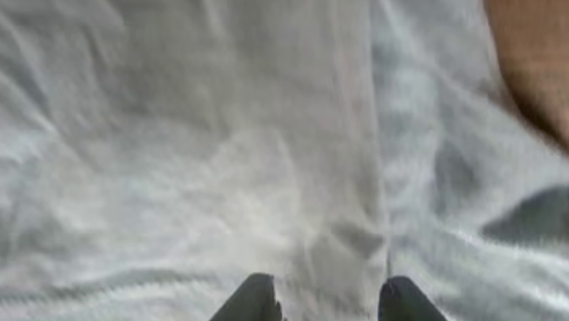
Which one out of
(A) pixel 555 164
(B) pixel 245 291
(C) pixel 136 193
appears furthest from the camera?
(C) pixel 136 193

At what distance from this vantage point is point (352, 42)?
102 mm

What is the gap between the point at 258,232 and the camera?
0.126 metres

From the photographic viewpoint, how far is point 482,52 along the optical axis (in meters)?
0.099

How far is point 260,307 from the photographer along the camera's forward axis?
0.271 feet

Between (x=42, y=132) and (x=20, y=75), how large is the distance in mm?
15

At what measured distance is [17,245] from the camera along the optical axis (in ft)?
0.480

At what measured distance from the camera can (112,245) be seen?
13.9 cm

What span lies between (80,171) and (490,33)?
10.2 centimetres

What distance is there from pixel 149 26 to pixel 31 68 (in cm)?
3.3

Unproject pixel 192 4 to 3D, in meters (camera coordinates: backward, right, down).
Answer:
(-0.109, -0.019, -0.033)

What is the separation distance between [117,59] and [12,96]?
0.101 ft

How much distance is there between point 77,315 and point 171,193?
4.8cm

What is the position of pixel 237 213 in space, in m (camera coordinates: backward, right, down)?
(-0.126, -0.011, 0.012)

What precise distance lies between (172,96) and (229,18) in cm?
2.2

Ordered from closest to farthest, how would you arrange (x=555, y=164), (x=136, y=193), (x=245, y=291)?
1. (x=245, y=291)
2. (x=555, y=164)
3. (x=136, y=193)

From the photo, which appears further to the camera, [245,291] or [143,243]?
[143,243]

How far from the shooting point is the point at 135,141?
126 mm

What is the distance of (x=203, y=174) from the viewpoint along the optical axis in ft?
0.410

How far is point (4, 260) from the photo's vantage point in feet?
0.482

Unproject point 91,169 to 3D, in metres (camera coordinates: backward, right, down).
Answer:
(-0.134, -0.047, 0.002)

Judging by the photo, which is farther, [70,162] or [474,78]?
[70,162]

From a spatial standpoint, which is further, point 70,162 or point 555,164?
point 70,162
